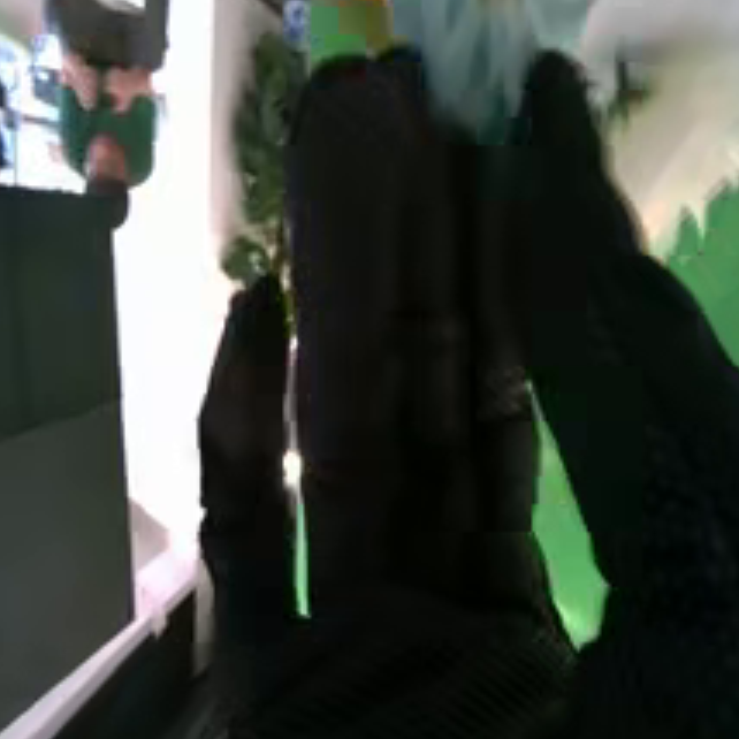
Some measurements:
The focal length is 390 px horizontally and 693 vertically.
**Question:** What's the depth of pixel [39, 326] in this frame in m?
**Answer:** 0.414 meters.

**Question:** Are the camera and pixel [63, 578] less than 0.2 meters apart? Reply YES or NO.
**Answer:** NO.

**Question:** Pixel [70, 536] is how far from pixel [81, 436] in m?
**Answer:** 0.069 meters.

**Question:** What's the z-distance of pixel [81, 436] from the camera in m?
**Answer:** 0.457 meters.

